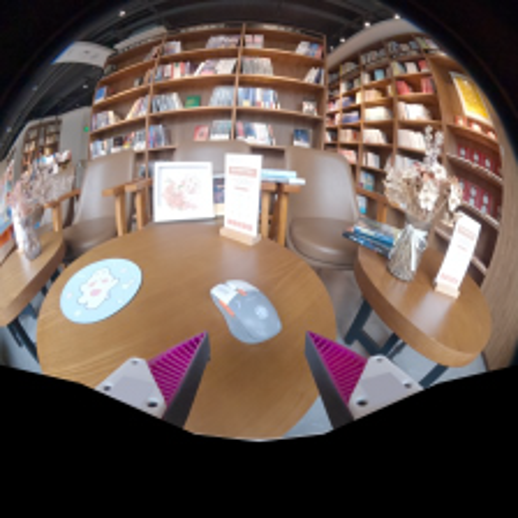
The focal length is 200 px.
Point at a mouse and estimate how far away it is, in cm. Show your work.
Pixel: (248, 313)
Opposite edges: (227, 320), (266, 299)
Size in the image = sqrt((266 - 227)^2 + (320 - 299)^2) = 44 px
Actual size ≈ 6.0 cm
Distance = focal length * actual size / size in the image = 200 * 6.0 / 44 = 27.3 cm
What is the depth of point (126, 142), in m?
1.542
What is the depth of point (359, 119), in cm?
232.6
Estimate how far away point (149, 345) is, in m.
0.220
